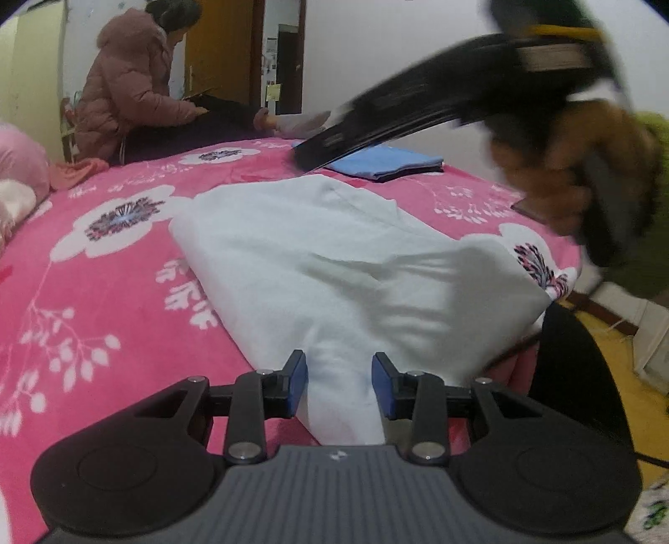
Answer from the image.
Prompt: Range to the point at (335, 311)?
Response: Roughly 0.186 m

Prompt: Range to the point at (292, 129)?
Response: Roughly 1.040 m

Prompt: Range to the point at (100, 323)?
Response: Roughly 0.199 m

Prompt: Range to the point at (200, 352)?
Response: Roughly 0.185 m

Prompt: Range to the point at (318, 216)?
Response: Roughly 0.286 m

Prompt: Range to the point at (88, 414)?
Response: Roughly 0.132 m

